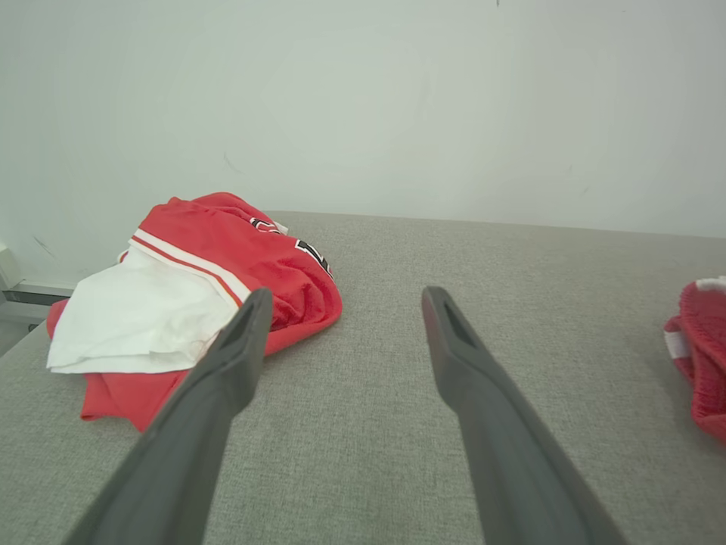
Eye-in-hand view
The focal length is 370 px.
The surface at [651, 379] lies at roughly 23.4 cm from the camera.
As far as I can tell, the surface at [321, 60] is 54.5 cm from the camera.
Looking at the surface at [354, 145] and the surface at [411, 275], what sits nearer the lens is the surface at [411, 275].
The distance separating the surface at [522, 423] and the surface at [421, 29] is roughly 58.1 cm.
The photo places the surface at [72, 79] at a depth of 58.2 cm.
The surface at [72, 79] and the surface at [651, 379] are 85.0 cm apart.
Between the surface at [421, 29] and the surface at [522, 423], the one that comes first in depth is the surface at [522, 423].
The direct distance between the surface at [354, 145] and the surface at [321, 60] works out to 12.8 cm.
